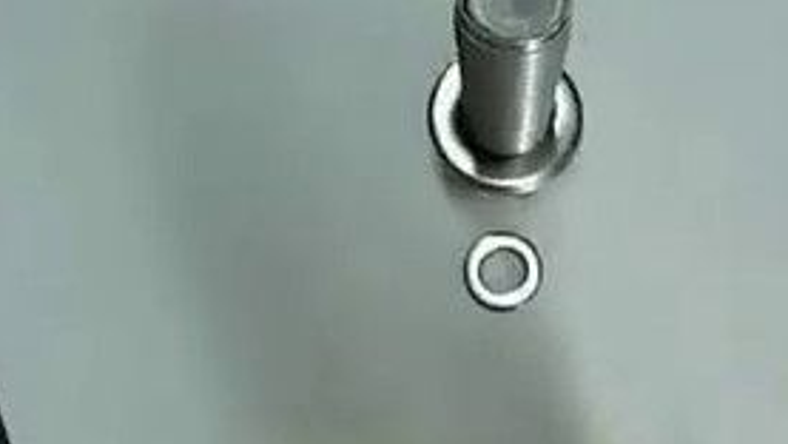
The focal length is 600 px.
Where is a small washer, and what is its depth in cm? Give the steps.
Location: (499, 240)
Endpoints: (503, 231), (503, 308)
Size in pixels = 308 - 231 = 77 px
Real size: about 1.9 cm
Distance from the camera = focal length * real size / size in pixels = 600 * 1.9 / 77 = 14.8 cm
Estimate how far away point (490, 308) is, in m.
0.151
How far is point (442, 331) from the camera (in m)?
0.150
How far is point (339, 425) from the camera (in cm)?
14.7
